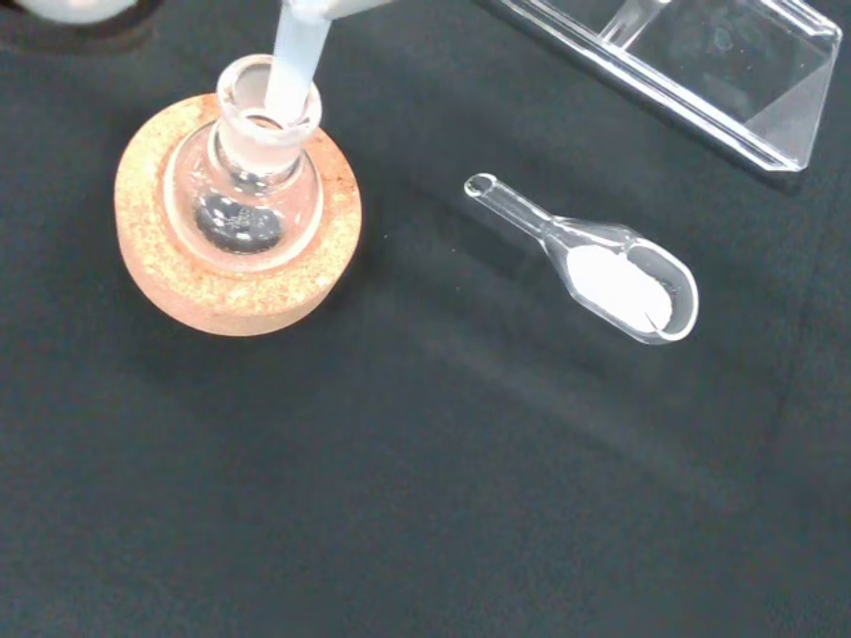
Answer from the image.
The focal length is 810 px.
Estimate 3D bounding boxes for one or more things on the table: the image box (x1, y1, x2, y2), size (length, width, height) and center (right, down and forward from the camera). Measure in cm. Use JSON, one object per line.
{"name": "glass weighing scoop", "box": [464, 173, 699, 344], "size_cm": [10.5, 3.2, 2.3], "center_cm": [6.2, -2.3, 32.6]}

